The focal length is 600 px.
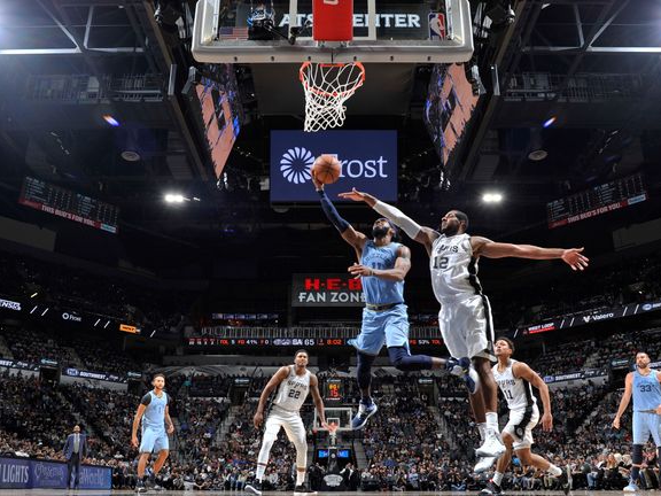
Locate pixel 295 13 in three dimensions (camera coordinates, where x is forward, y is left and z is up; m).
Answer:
(8.27, 0.48, 3.24)

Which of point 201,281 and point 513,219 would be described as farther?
point 201,281

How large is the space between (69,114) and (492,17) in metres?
11.8

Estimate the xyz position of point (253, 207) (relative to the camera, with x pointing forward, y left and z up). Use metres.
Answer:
(28.52, 3.69, 1.94)

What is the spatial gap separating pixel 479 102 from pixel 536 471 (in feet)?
39.4

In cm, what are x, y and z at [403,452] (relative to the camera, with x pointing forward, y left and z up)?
(2578, -313, -881)

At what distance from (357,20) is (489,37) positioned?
7.15 metres

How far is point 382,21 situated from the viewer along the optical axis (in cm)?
938

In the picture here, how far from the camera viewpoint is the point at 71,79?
54.6 feet

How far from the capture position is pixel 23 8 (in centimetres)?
1420

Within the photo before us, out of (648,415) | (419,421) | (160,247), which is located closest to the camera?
(648,415)

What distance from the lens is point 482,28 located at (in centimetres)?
1372

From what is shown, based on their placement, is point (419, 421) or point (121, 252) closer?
point (419, 421)

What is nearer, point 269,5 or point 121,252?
point 269,5

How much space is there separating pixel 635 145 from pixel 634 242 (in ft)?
36.1

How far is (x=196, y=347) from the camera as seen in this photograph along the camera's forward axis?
36.6 metres

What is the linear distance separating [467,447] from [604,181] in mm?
12701

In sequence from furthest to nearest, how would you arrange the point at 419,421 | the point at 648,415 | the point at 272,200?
the point at 419,421
the point at 272,200
the point at 648,415

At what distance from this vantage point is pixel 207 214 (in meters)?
30.5

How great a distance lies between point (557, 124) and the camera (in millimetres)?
16775

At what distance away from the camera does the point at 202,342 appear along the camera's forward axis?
34596 mm

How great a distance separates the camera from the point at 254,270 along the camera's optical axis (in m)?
37.8

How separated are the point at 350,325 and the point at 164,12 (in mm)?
25766
